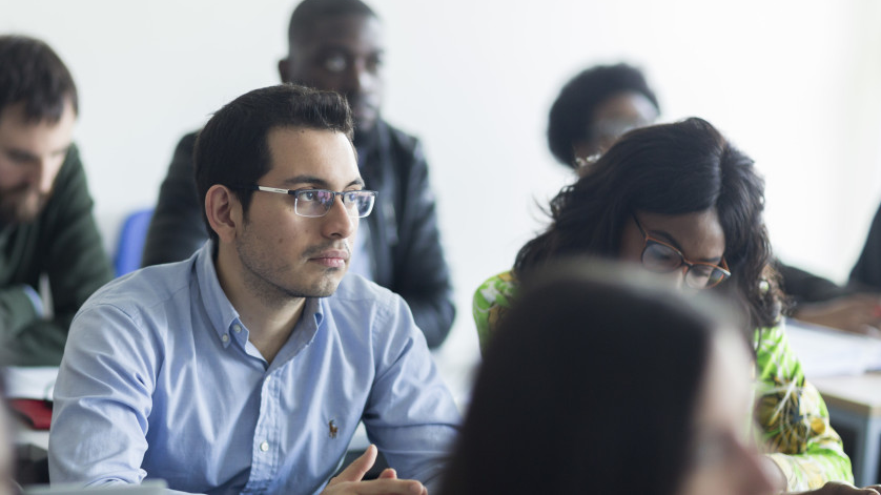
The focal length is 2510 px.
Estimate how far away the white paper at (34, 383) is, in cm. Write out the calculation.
Edges: (4, 379), (57, 379)
Physical span ≈ 6.6 cm
Span in pixels = 57 − 4 = 53 px
Distance from the camera = focal length × physical span ÷ span in pixels = 2510 × 6.6 ÷ 53 = 312.6 cm
